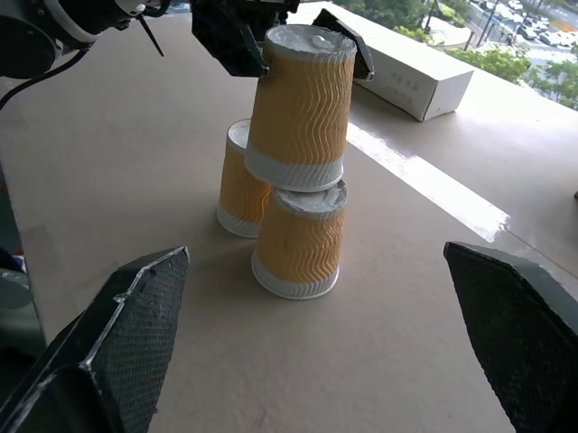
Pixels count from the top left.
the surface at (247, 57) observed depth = 208 mm
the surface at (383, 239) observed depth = 329 mm
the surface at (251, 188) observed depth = 302 mm
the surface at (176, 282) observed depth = 92 mm
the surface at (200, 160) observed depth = 400 mm
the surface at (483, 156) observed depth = 446 mm
